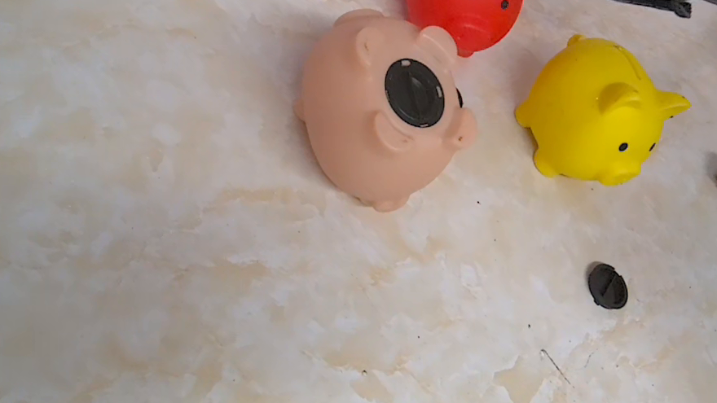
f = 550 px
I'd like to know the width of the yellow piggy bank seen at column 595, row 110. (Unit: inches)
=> 4.3 inches
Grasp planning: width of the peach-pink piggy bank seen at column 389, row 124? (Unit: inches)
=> 4.4 inches
